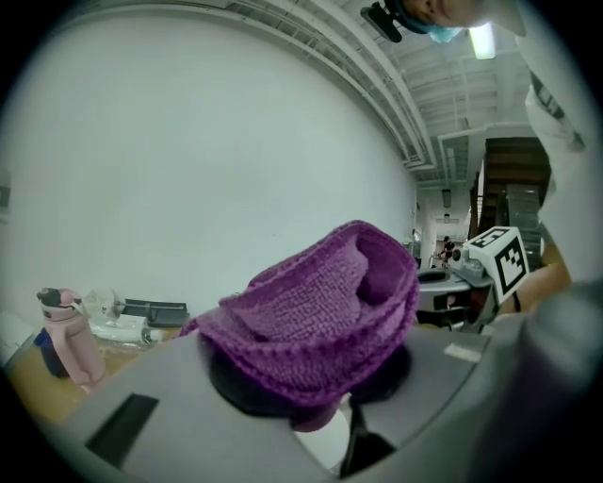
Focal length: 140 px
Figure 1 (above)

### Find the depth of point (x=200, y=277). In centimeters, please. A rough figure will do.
I'd say 54 centimeters.

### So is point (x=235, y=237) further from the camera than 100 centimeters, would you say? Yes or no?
No.

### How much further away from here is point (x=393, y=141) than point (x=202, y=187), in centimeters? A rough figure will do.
Just about 117 centimeters.

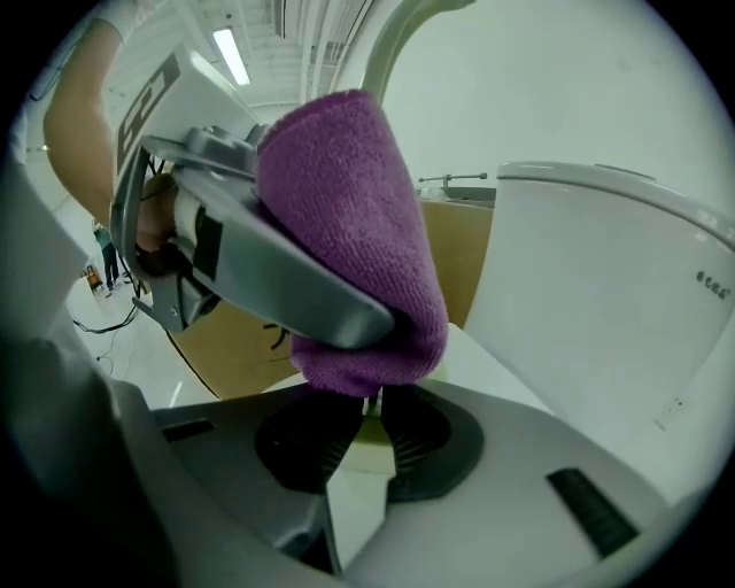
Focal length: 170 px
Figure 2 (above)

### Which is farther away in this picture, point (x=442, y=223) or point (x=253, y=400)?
Probably point (x=442, y=223).

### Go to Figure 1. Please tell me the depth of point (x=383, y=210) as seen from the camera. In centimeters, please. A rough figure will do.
I'd estimate 151 centimeters.

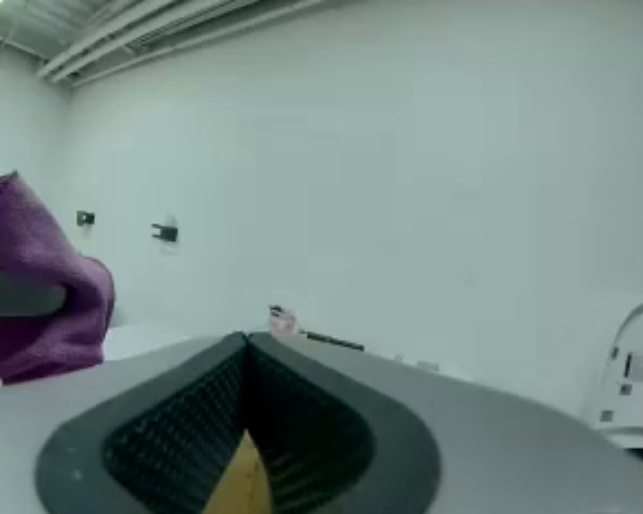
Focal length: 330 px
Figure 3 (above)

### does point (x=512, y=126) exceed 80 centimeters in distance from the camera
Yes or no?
Yes.

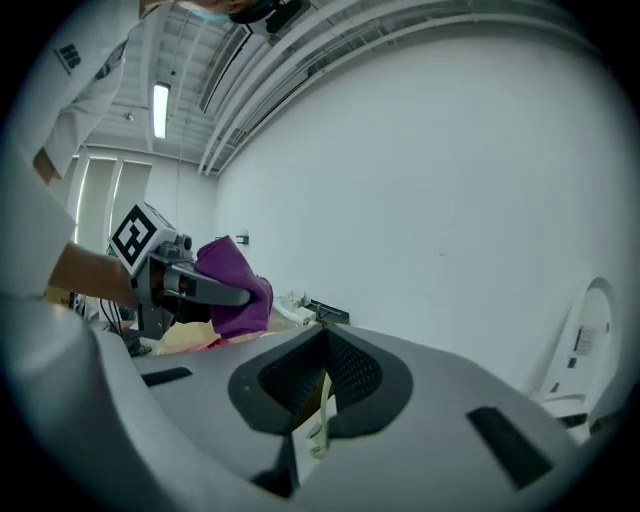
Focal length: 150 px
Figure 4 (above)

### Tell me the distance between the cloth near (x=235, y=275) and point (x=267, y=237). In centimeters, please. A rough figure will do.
119 centimeters

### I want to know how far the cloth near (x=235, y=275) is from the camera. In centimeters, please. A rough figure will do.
I'd estimate 16 centimeters.

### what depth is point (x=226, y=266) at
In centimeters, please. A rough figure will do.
I'd say 15 centimeters.

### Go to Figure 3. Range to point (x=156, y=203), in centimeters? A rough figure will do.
Close to 204 centimeters.

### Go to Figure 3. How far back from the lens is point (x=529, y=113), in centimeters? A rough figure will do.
128 centimeters.

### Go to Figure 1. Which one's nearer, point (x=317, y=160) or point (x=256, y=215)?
Point (x=256, y=215) is closer.

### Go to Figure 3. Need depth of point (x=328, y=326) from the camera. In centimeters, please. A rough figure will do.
Its depth is about 162 centimeters.

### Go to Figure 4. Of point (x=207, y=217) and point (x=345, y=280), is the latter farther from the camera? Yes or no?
No.

